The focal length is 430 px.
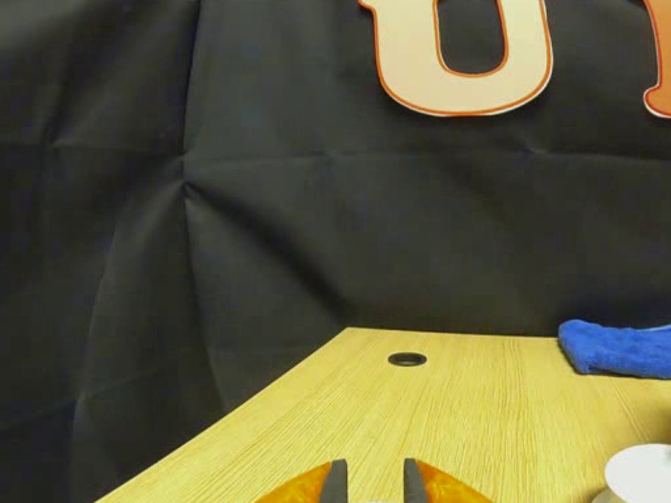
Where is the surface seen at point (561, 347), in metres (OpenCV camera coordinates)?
(0.354, 0.166, 0.573)

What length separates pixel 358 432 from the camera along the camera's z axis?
0.364 meters

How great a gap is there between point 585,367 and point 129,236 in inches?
26.25

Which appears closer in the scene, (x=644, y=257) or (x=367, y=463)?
(x=367, y=463)

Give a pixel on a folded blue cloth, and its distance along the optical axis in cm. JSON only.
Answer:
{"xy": [627, 347], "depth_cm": 46.2}

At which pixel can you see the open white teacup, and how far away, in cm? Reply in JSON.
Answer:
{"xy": [666, 472], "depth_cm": 16.2}

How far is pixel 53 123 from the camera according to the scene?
0.426 meters

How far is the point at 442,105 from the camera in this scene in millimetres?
609

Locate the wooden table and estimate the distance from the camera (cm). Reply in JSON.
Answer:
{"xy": [498, 415], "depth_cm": 38.5}

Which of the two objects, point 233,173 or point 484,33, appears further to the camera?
point 233,173

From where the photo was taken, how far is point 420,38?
23.59 inches

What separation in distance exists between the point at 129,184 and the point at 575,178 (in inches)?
25.99

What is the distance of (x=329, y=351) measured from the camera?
632mm

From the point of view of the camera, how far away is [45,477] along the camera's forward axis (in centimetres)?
36.0

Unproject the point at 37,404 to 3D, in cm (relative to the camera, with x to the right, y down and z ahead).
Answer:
(-37.0, 19.5, 38.4)

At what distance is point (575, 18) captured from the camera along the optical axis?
48.2 centimetres

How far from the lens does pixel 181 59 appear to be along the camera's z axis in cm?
64.1

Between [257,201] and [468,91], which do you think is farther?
[257,201]

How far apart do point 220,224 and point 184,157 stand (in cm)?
14.9

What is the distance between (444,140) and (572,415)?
1.563 ft
